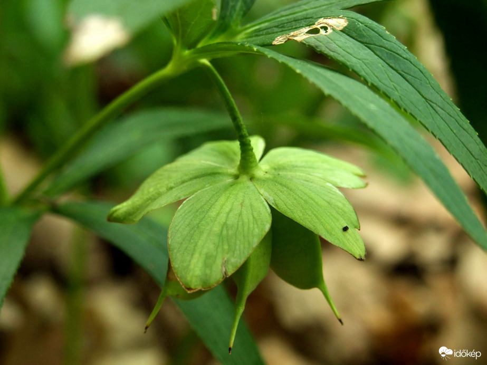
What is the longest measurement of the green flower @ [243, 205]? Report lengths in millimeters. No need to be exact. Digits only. 41
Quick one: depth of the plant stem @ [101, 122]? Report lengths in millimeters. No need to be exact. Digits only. 135
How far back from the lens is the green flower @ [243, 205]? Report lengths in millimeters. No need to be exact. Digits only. 112
